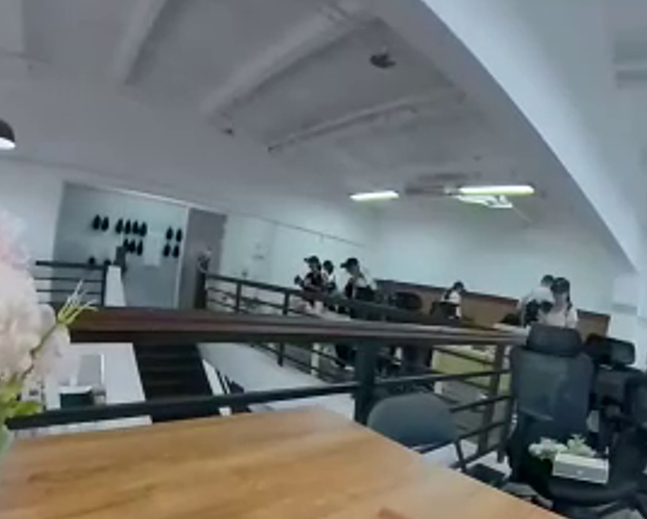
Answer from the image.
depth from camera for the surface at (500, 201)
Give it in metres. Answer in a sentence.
The estimated depth of the surface at (500, 201) from the camera is 5.54 m.
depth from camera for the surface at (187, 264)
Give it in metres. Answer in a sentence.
The estimated depth of the surface at (187, 264) from the camera is 6.93 m.
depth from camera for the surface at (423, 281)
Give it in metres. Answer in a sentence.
The estimated depth of the surface at (423, 281) from the camera is 6.27 m.
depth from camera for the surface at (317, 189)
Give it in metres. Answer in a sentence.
The estimated depth of the surface at (317, 189) from the camera is 7.33 m.
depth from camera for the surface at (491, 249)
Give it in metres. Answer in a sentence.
The estimated depth of the surface at (491, 249) from the camera is 5.61 m.
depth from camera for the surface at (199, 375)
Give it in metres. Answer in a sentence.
The estimated depth of the surface at (199, 375) from the camera is 5.28 m.
